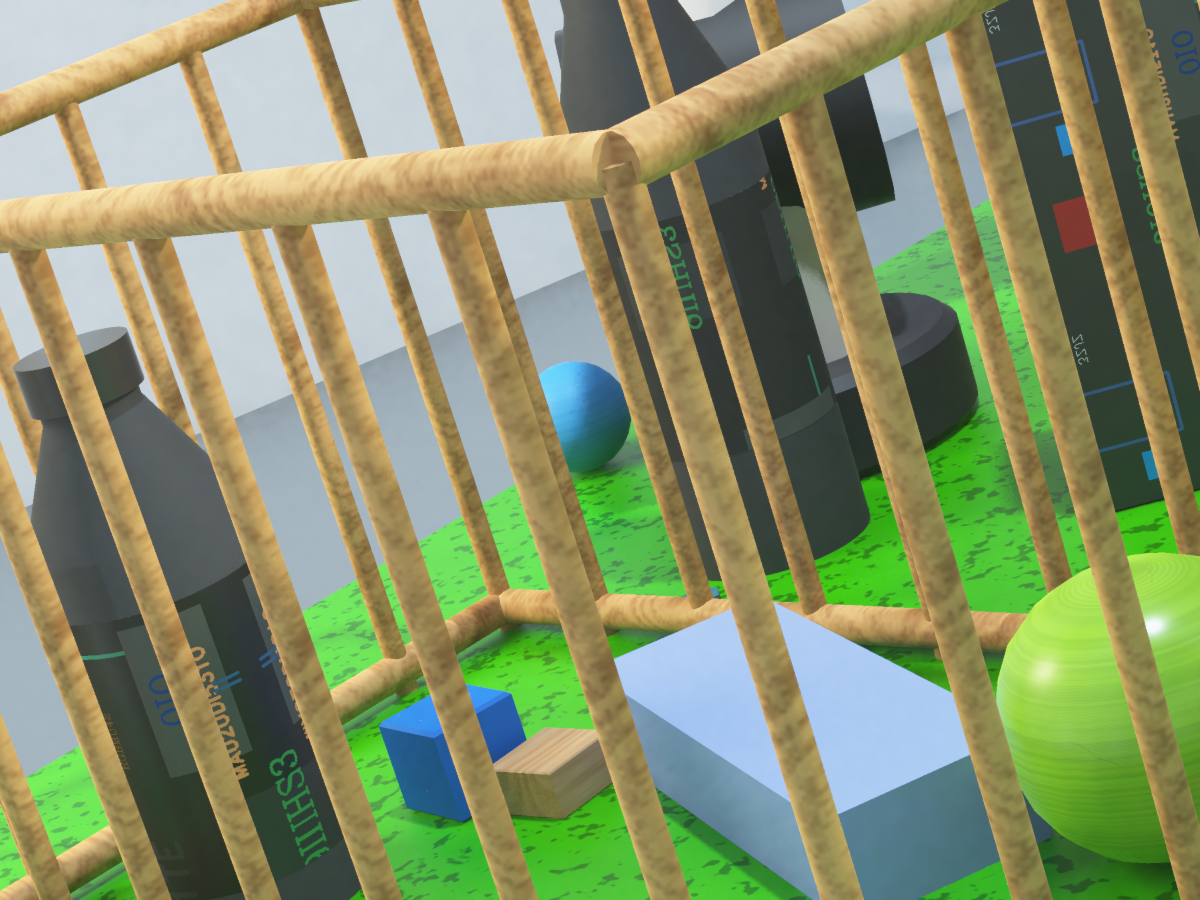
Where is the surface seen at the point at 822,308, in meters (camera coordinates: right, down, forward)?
(0.073, -0.046, 0.995)

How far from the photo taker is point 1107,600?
22.73 inches

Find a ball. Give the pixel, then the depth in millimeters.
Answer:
[586, 413], 1070 millimeters

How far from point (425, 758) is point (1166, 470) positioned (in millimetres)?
212

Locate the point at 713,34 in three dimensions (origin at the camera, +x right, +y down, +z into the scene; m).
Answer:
(0.036, -0.133, 0.971)

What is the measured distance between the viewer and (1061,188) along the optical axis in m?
0.858

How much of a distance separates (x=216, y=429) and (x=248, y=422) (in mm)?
3447

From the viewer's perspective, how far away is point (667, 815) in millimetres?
774

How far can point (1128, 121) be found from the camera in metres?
0.852

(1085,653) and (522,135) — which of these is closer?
(1085,653)

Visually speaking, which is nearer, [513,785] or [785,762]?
[785,762]

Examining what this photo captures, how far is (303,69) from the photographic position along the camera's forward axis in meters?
4.065

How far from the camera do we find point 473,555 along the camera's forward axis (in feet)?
3.402

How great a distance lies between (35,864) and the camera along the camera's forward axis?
729mm

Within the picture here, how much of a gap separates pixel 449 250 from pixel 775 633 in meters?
0.087

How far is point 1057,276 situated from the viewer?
866mm

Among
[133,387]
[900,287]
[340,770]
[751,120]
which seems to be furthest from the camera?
[900,287]

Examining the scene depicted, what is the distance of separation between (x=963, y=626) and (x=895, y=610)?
0.284m
